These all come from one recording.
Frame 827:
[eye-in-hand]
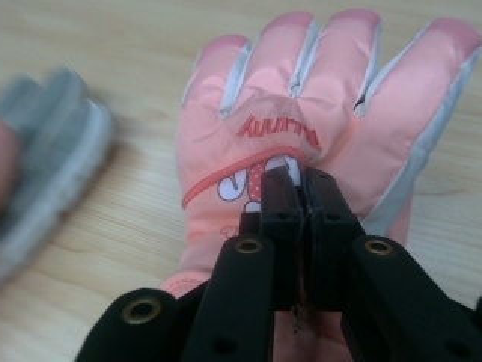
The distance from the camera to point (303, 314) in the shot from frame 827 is 86 millimetres.
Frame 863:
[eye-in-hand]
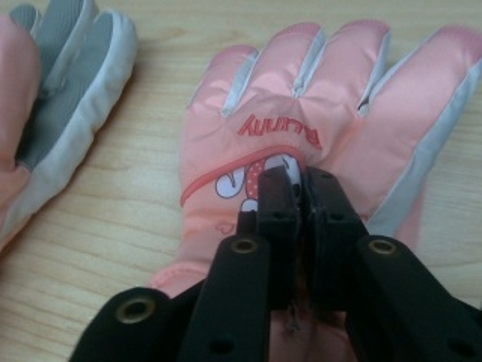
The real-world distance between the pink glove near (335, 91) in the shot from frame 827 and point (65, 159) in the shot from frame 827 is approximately 145 millimetres.
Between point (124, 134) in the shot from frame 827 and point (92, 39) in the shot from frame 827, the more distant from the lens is point (92, 39) in the shot from frame 827.
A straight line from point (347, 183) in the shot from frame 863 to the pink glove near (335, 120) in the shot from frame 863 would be 24 millimetres long.
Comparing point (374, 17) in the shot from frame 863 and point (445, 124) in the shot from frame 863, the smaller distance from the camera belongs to point (445, 124) in the shot from frame 863.
